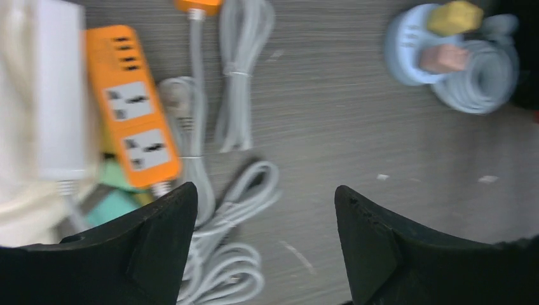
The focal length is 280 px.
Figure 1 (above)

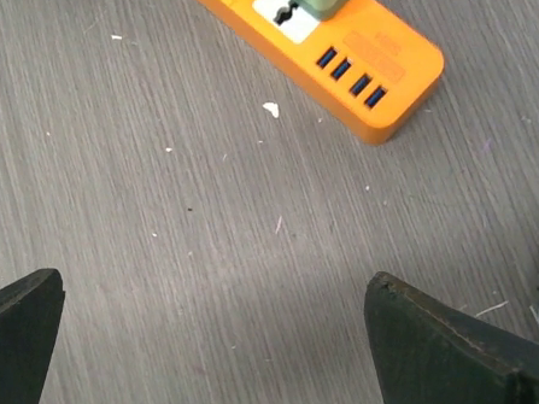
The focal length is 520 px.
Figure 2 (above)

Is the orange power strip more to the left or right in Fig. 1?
left

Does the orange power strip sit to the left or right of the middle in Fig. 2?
right

